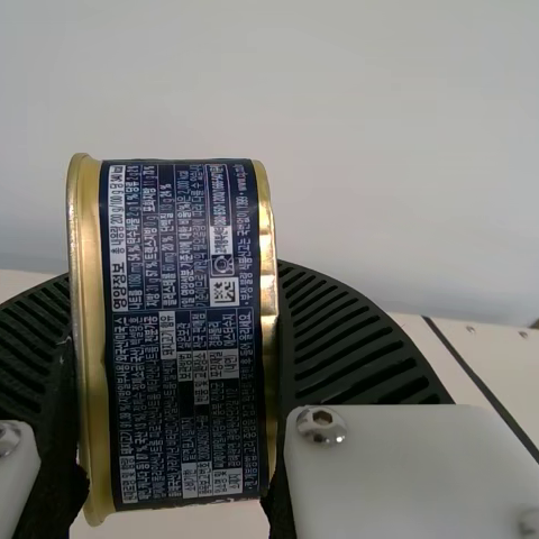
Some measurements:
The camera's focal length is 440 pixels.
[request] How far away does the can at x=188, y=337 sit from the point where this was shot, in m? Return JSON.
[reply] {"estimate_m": 0.100}
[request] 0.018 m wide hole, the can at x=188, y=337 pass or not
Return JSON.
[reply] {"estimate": false}
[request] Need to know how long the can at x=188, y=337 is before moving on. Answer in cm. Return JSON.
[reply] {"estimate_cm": 8.1}
